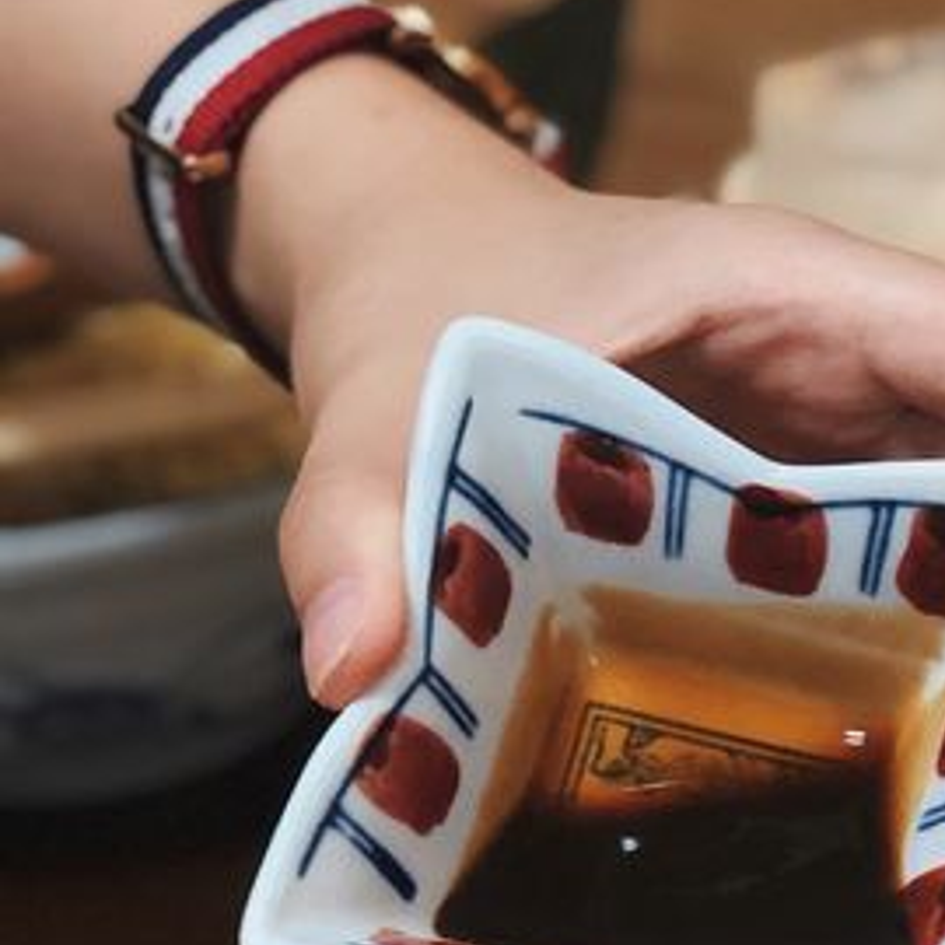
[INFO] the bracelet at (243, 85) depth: 27.5 inches
